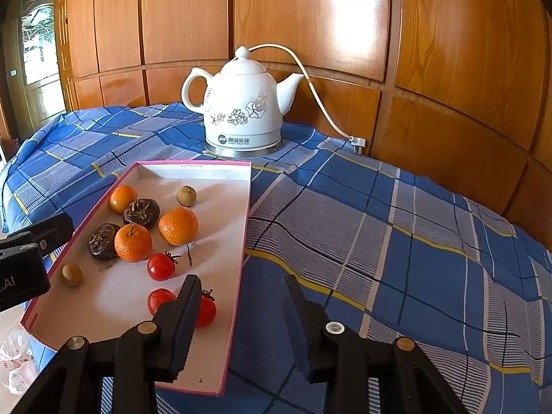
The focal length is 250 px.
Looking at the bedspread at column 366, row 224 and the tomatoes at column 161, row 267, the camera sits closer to the tomatoes.
